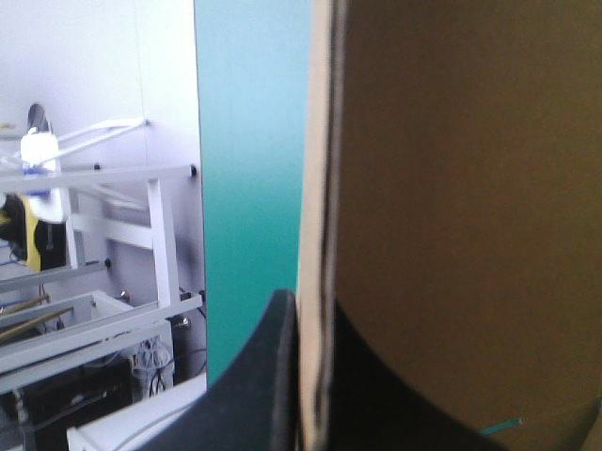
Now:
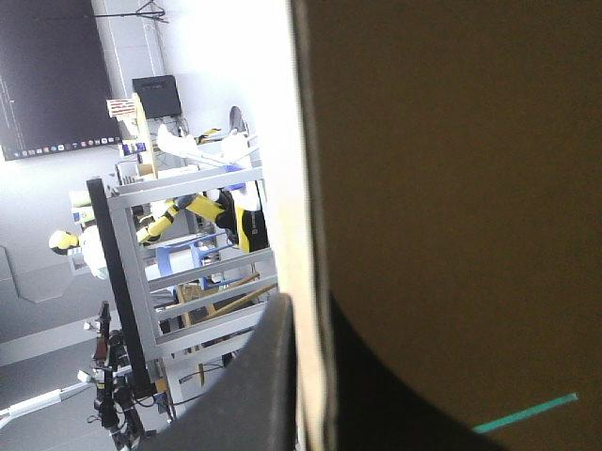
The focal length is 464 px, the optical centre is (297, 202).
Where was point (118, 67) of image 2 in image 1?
out of view
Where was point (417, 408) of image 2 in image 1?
on the gripper
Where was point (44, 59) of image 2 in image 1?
out of view
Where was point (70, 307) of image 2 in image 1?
out of view
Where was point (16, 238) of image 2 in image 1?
out of view
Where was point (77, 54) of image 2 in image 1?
out of view
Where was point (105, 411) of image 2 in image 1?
out of view
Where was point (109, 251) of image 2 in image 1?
out of view
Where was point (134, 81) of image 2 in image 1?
out of view
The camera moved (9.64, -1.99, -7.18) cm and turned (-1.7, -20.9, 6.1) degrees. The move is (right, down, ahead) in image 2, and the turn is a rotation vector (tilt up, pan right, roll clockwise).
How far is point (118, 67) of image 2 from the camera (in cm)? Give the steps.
In image 1: out of view, so can't triangulate
Depth by eye ≈ 458.4 cm
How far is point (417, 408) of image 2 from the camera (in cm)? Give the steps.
In image 1: it moves with the camera, so can't triangulate
Depth by eye ≈ 6.7 cm
